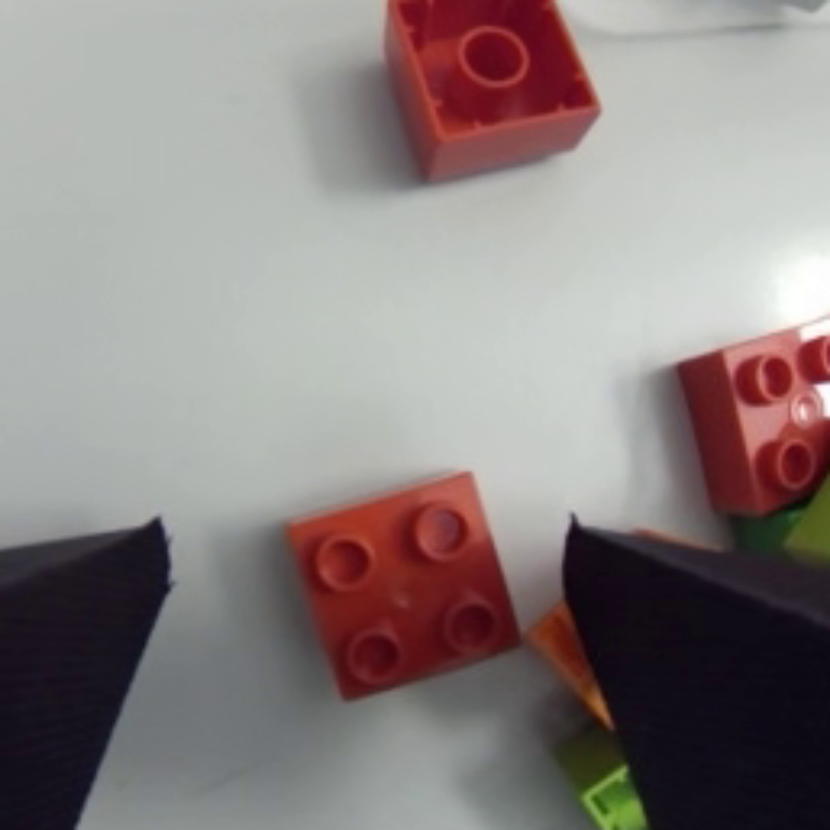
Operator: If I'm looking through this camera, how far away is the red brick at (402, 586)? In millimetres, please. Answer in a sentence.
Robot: The distance between the lens and the red brick at (402, 586) is 112 millimetres.
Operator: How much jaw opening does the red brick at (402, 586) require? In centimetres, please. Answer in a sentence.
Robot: A grasp on the red brick at (402, 586) requires a jaw opening of about 3 centimetres.
